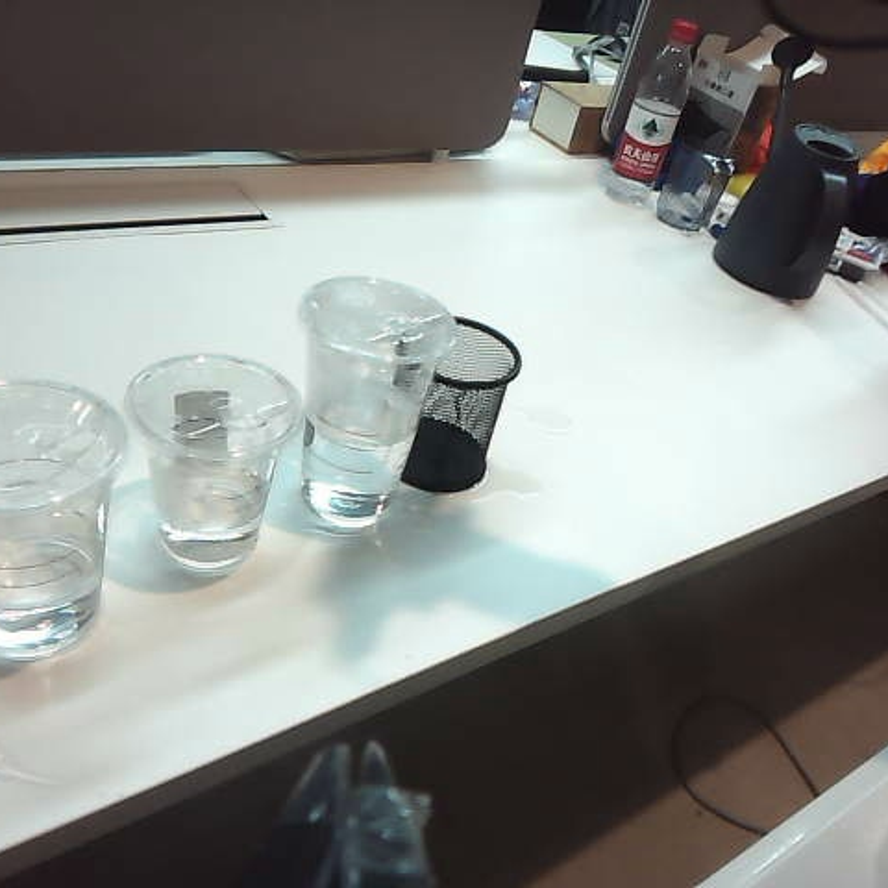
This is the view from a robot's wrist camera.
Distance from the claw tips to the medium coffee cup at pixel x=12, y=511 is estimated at 32.4 centimeters.
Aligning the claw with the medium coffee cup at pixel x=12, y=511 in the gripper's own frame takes 17.7 centimeters to the left and 12.4 centimeters down.
